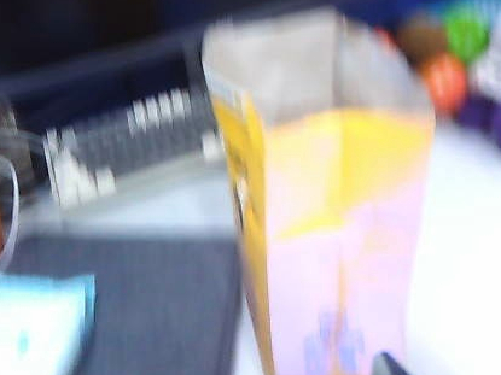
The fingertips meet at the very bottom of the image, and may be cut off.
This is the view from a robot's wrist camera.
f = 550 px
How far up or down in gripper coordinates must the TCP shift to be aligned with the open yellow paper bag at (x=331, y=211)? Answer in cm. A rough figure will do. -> 12 centimetres down
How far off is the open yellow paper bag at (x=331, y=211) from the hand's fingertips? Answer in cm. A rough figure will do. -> 25 centimetres
